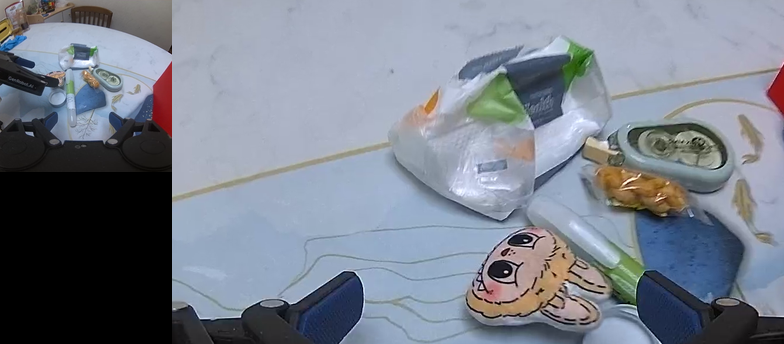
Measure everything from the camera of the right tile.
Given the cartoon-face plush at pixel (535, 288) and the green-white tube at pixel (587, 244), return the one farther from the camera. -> The green-white tube
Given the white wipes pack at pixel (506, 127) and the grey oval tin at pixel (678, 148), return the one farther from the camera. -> The grey oval tin
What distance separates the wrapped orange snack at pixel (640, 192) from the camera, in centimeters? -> Around 22.3 cm
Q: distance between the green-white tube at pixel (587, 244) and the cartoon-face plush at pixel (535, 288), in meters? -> Around 0.040 m
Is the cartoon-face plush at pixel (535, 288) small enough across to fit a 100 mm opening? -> Yes
